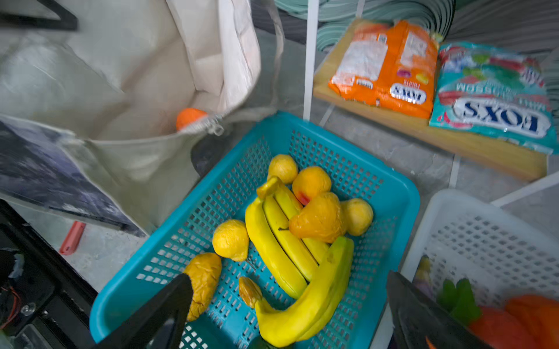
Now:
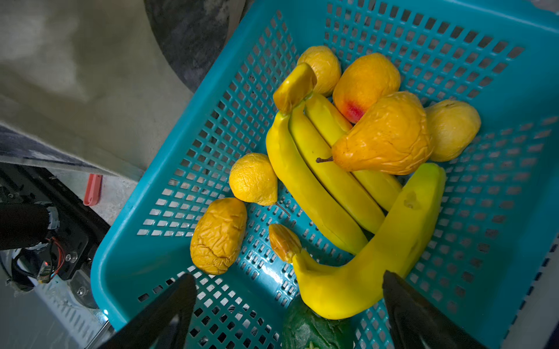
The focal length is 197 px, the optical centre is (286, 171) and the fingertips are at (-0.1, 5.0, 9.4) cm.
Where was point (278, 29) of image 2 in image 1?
[261, 144]
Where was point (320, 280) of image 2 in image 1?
[275, 316]
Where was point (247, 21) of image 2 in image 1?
[243, 140]
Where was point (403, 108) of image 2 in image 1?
[328, 203]
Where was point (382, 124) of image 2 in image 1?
[317, 211]
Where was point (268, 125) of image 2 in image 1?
[246, 199]
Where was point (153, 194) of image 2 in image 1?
[159, 245]
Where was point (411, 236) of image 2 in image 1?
[329, 281]
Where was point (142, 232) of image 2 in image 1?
[140, 276]
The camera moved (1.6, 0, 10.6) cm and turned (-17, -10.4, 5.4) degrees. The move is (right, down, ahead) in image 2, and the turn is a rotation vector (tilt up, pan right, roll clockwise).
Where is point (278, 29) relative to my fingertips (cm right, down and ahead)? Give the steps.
Match in image 1: (261, 144)
Lens distortion: small, but non-square pixels can throw off triangulation
Estimated depth ≈ 20.5 cm
Right of the camera ≈ -0.8 cm
Down from the camera ≈ -13.9 cm
From the fingertips = (right, down, depth) - fingertips = (-0.8, -13.9, 20.5) - (-0.1, 5.0, 9.4) = (-0.7, -18.9, 11.1) cm
Between the fingers? no
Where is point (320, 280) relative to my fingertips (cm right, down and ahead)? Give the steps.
Match in image 1: (275, 316)
Lens distortion: small, but non-square pixels can throw off triangulation
Estimated depth ≈ 17.1 cm
Right of the camera ≈ 3.0 cm
Down from the camera ≈ 8.9 cm
From the fingertips = (right, down, depth) - fingertips = (3.0, 8.9, 17.1) - (-0.1, 5.0, 9.4) = (3.1, 3.9, 7.7) cm
Between the fingers? no
